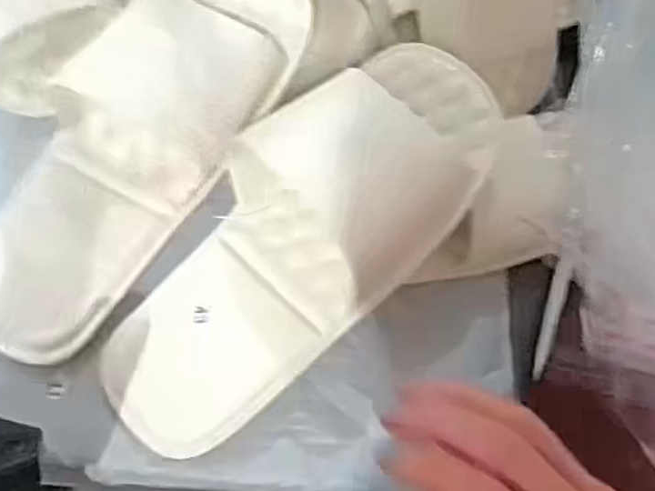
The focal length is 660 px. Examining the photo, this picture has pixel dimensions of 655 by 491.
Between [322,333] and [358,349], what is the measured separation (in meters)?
0.034

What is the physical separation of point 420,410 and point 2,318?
0.812 ft

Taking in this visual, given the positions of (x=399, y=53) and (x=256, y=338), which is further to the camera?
(x=399, y=53)

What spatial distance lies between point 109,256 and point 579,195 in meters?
0.280

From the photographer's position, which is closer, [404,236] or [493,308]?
[404,236]

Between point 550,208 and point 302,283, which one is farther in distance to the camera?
point 550,208

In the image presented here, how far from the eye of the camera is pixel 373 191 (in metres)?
0.346

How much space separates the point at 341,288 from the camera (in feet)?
1.170

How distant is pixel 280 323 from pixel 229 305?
0.030m

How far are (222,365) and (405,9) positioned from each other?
0.857 ft

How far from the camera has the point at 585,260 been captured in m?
0.371

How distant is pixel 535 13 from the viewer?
43.4cm

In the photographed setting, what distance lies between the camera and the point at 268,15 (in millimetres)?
397

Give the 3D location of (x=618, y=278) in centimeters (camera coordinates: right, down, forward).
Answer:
(15.5, 1.8, 35.8)

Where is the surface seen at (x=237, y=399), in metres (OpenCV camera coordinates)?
(-0.047, 0.082, 0.345)

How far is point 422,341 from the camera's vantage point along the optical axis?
0.387 metres

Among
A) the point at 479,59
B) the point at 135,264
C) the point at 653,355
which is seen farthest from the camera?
the point at 479,59

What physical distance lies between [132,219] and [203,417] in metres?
0.122

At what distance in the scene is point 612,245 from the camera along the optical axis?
37.2 cm

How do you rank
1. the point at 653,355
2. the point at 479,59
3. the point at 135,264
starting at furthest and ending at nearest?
the point at 479,59 > the point at 135,264 > the point at 653,355

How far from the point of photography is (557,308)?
37.7 centimetres

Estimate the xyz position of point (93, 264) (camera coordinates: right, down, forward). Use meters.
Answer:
(-0.135, 0.011, 0.372)

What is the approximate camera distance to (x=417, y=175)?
0.349m
